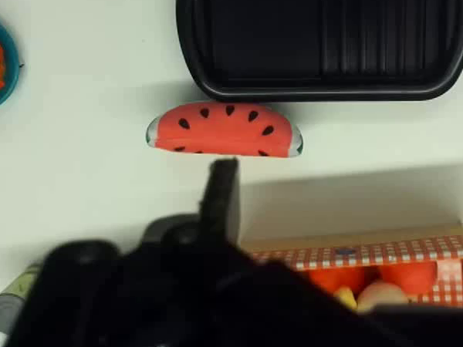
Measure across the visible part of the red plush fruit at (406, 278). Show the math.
Real span ≈ 4.8 cm
Edges: (384, 280), (437, 277)
Span in pixels = √((437 − 384)² + (280 − 277)²) = 53 px
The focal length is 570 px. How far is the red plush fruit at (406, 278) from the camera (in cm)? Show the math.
Distance = focal length × real span / span in pixels = 570 × 4.8 / 53 = 51.6 cm
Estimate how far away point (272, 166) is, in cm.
55.3
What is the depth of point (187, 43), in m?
0.51
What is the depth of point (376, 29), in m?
0.52
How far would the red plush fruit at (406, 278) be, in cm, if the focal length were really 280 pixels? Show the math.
Distance = focal length × real span / span in pixels = 280 × 4.8 / 53 = 25.4 cm
